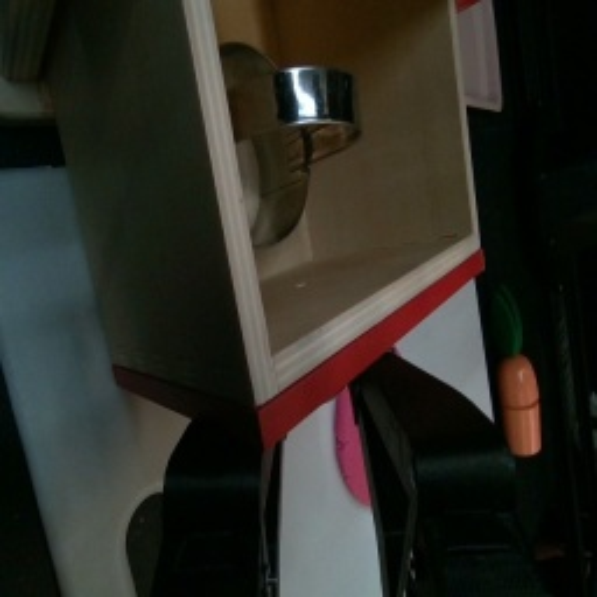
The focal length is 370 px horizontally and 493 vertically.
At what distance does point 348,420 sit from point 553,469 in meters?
0.406

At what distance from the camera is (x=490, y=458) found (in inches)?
2.80

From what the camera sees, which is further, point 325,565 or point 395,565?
point 325,565

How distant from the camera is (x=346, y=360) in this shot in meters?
0.084

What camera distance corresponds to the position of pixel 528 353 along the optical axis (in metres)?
0.395

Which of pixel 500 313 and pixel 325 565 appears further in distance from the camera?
pixel 500 313

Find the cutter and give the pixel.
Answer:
(311,96)

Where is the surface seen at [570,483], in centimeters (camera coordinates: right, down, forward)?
(34.2, 17.2, 45.8)

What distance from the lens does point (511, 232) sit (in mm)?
378

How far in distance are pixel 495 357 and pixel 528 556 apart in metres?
0.299

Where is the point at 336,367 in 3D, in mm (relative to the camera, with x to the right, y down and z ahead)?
(8, 11, 82)

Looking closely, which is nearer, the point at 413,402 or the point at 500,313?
the point at 413,402

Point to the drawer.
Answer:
(353, 257)

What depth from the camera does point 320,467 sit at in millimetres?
175

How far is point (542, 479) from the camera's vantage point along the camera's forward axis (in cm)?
41.5

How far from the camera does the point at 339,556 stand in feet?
0.590

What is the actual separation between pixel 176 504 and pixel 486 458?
0.061 metres

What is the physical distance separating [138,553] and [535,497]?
0.424 meters

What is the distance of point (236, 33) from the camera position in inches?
5.77
